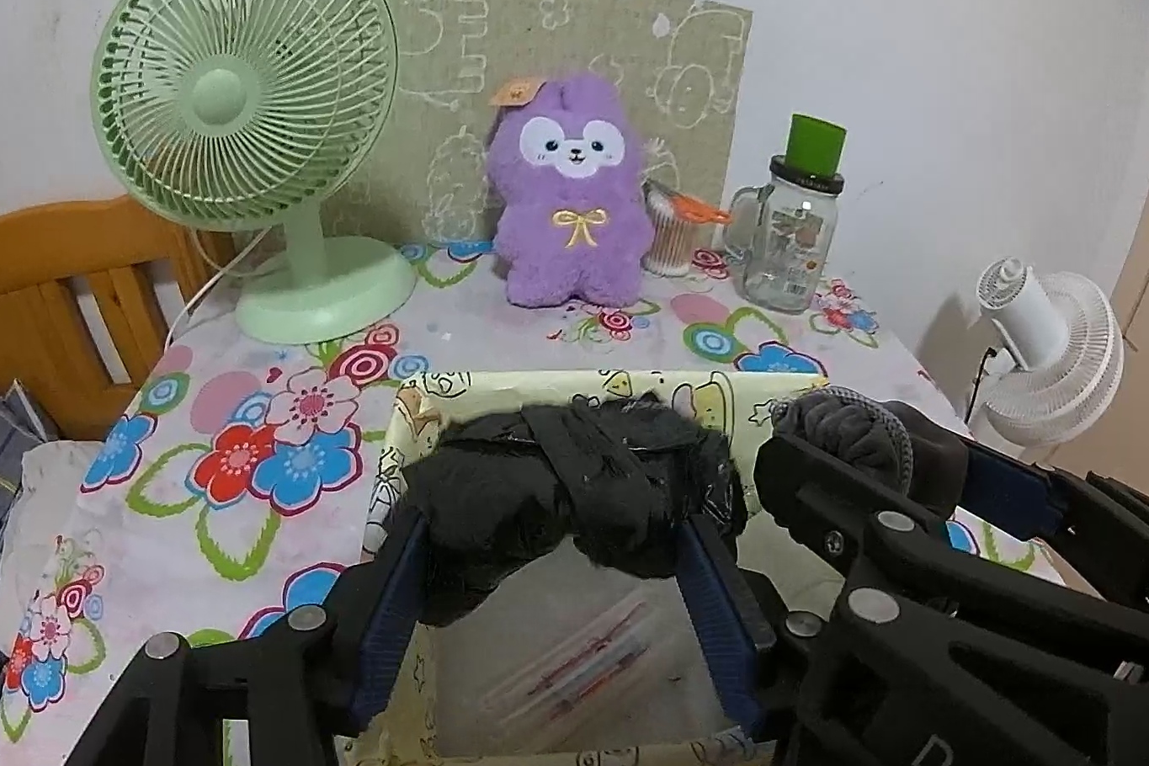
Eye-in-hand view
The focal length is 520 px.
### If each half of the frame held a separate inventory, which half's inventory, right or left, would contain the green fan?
left

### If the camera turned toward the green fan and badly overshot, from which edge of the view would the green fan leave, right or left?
right

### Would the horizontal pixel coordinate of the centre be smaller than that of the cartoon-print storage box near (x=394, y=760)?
no

